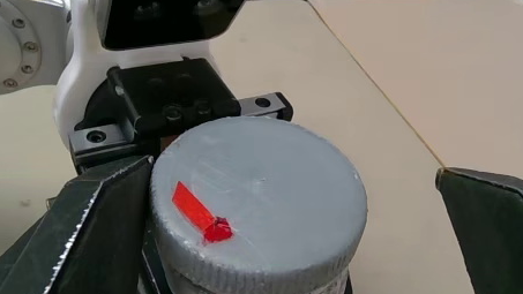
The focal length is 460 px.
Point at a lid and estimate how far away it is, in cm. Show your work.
Location: (289, 195)
Edges: (154, 208), (366, 208)
Size in the image = 366 − 154 = 212 px
Real size ≈ 4.3 cm
Depth = focal length × real size ÷ size in the image = 460 × 4.3 ÷ 212 = 9.3 cm
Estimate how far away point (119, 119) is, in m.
0.143
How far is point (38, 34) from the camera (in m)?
0.195
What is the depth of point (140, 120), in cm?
13.2
